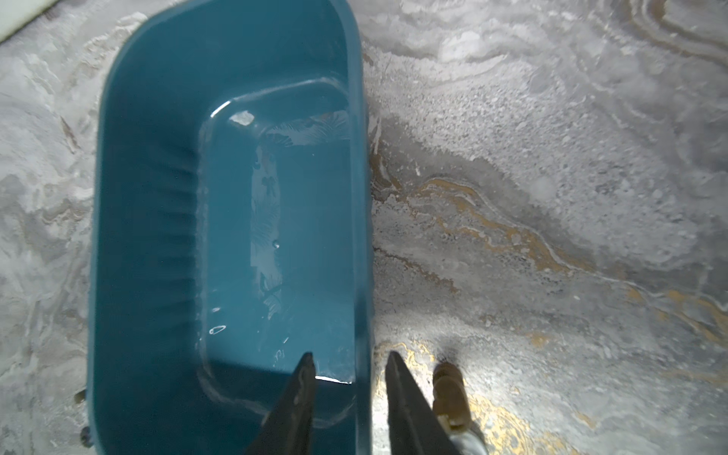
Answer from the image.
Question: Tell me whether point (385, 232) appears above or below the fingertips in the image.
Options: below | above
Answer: above

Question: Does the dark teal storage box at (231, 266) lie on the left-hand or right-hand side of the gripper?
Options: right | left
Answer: left

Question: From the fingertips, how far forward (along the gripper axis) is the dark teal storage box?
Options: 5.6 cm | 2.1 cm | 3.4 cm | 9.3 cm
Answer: 9.3 cm

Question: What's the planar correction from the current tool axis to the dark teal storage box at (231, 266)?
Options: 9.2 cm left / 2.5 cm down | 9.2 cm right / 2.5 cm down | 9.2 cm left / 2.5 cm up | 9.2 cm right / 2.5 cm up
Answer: 9.2 cm left / 2.5 cm down

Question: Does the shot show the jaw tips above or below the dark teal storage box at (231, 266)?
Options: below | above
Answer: below

